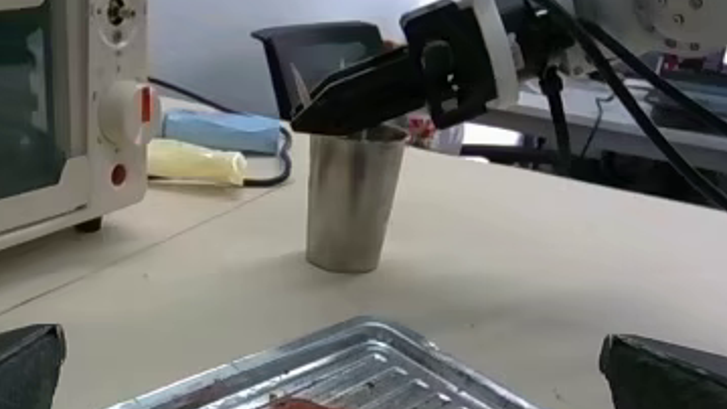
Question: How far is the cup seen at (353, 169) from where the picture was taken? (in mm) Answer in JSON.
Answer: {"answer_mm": 475}

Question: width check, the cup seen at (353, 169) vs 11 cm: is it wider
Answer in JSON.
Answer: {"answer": false}

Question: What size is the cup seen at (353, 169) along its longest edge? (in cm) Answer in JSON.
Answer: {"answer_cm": 8.6}

